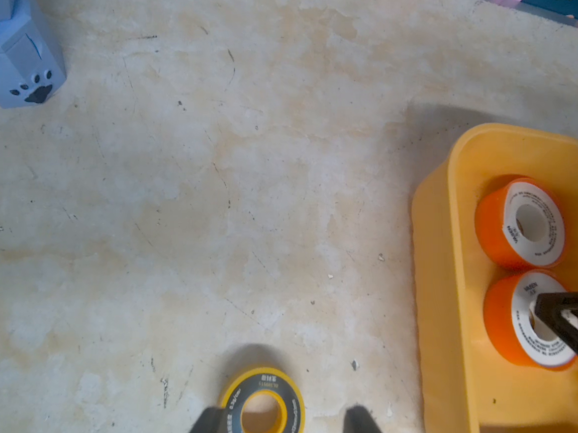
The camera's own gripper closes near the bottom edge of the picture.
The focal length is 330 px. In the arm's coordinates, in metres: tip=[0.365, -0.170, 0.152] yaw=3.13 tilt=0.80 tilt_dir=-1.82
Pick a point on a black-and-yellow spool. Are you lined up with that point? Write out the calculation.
Black-and-yellow spool: pixel (261, 417)
Spot straight below the gripper: (245, 381)
Offset right in the image ≈ 0.013 m
Offset up in the image ≈ -0.023 m
Image right, in the arm's axes = (cos(yaw), sin(yaw)) = (cos(3.13), sin(3.13)) = (-1.000, 0.012)
Image up, in the arm's axes = (-sin(yaw), cos(yaw)) = (-0.012, -1.000)
Move = offset right × image right + offset up × image up = 0.013 × (-1.000, 0.012) + (-0.023) × (-0.012, -1.000) = (-0.013, 0.023) m
New position = tip + move = (0.365, -0.170) + (-0.013, 0.023) = (0.352, -0.147) m
Length of the move = √((-0.013)² + 0.023²) = 0.026 m
Lined up (within 0.02 m)? 0.026 ≥ 0.02, so no
